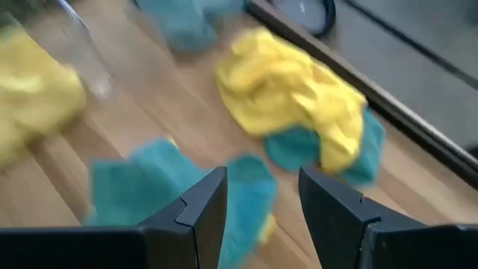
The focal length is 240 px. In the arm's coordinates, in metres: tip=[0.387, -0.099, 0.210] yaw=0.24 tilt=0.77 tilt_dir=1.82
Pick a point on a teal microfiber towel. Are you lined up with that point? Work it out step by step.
Teal microfiber towel: pixel (138, 183)
Spot straight below the gripper: (252, 215)
Gap right in the picture ≈ -0.128 m
Gap up in the picture ≈ 0.030 m
Picture right, in the arm's axes = (cos(yaw), sin(yaw)) = (cos(0.24), sin(0.24)) = (0.971, 0.238)
Picture up, in the arm's axes = (-sin(yaw), cos(yaw)) = (-0.238, 0.971)
Move = gap right × picture right + gap up × picture up = -0.128 × (0.971, 0.238) + 0.030 × (-0.238, 0.971) = (-0.131, -0.001) m
Target = tip + move = (0.387, -0.099) + (-0.131, -0.001) = (0.256, -0.100) m
Length of the move = √((-0.131)² + (-0.001)²) = 0.131 m
Lined up (within 0.02 m)? 0.131 ≥ 0.02, so no
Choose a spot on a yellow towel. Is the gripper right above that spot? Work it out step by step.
Yellow towel: pixel (282, 90)
Spot straight below the gripper: (252, 215)
Gap right in the picture ≈ 0.043 m
Gap up in the picture ≈ 0.167 m
Picture right, in the arm's axes = (cos(yaw), sin(yaw)) = (cos(0.24), sin(0.24)) = (0.971, 0.238)
Picture up, in the arm's axes = (-sin(yaw), cos(yaw)) = (-0.238, 0.971)
Move = gap right × picture right + gap up × picture up = 0.043 × (0.971, 0.238) + 0.167 × (-0.238, 0.971) = (0.002, 0.172) m
Target = tip + move = (0.387, -0.099) + (0.002, 0.172) = (0.389, 0.073) m
Length of the move = √(0.002² + 0.172²) = 0.172 m
Lined up (within 0.02 m)? 0.172 ≥ 0.02, so no
